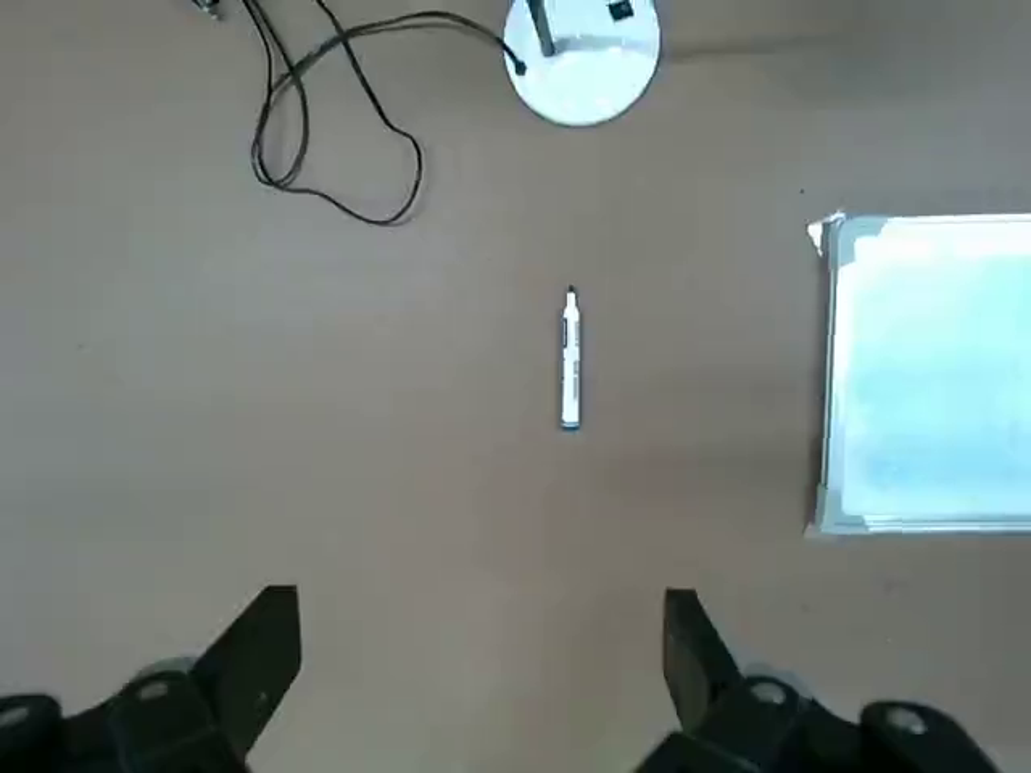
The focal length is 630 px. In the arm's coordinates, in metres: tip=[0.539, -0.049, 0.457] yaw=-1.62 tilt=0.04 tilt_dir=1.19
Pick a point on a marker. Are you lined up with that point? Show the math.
Marker: at (569, 359)
Where the gripper would land: (535, 394)
Gap right in the image ≈ 0.032 m
Gap up in the image ≈ 0.034 m
Image right, in the arm's axes = (cos(yaw), sin(yaw)) = (cos(-1.62), sin(-1.62)) = (-0.049, -0.999)
Image up, in the arm's axes = (-sin(yaw), cos(yaw)) = (0.999, -0.049)
Move = gap right · image right + gap up · image up = 0.032 · (-0.049, -0.999) + 0.034 · (0.999, -0.049) = (0.032, -0.034) m
New position = tip + move = (0.539, -0.049) + (0.032, -0.034) = (0.571, -0.083) m
Length of the move = √(0.032² + (-0.034)²) = 0.047 m
Lined up (within 0.02 m)? 0.047 ≥ 0.02, so no
